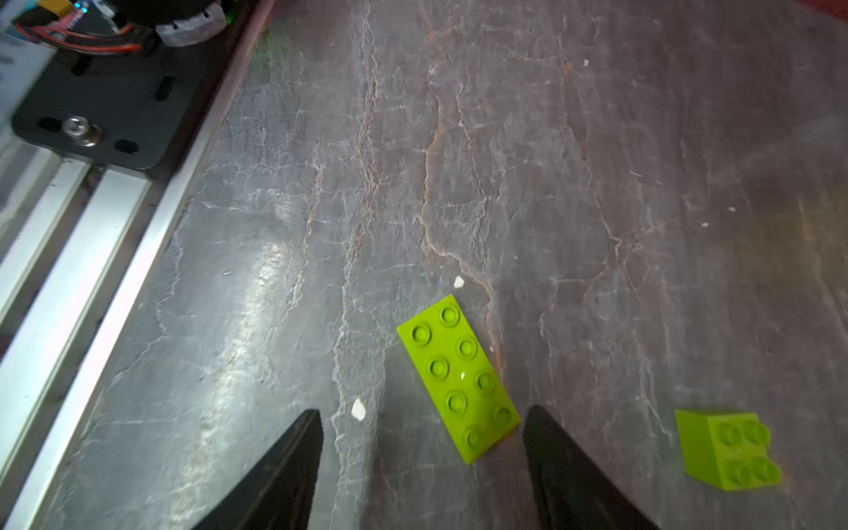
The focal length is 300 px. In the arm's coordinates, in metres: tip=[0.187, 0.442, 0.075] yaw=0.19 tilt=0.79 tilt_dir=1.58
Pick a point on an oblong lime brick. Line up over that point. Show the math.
Oblong lime brick: pixel (459, 379)
Where the gripper would land: (401, 404)
Gap right in the picture ≈ 0.024 m
Gap up in the picture ≈ 0.013 m
Picture right, in the arm's axes = (cos(yaw), sin(yaw)) = (cos(0.19), sin(0.19)) = (0.982, 0.189)
Picture up, in the arm's axes = (-sin(yaw), cos(yaw)) = (-0.189, 0.982)
Move = gap right × picture right + gap up × picture up = 0.024 × (0.982, 0.189) + 0.013 × (-0.189, 0.982) = (0.021, 0.017) m
Goal = tip + move = (0.187, 0.442) + (0.021, 0.017) = (0.208, 0.459) m
Length of the move = √(0.021² + 0.017²) = 0.027 m
Lined up to begin with (within 0.02 m)? 0.027 ≥ 0.02, so no
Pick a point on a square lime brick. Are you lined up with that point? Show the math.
Square lime brick: pixel (729, 450)
Where the gripper would land: (401, 404)
Gap right in the picture ≈ 0.163 m
Gap up in the picture ≈ -0.019 m
Picture right, in the arm's axes = (cos(yaw), sin(yaw)) = (cos(0.19), sin(0.19)) = (0.982, 0.189)
Picture up, in the arm's axes = (-sin(yaw), cos(yaw)) = (-0.189, 0.982)
Move = gap right × picture right + gap up × picture up = 0.163 × (0.982, 0.189) + (-0.019) × (-0.189, 0.982) = (0.164, 0.012) m
Goal = tip + move = (0.187, 0.442) + (0.164, 0.012) = (0.351, 0.454) m
Length of the move = √(0.164² + 0.012²) = 0.164 m
Lined up (within 0.02 m)? 0.164 ≥ 0.02, so no
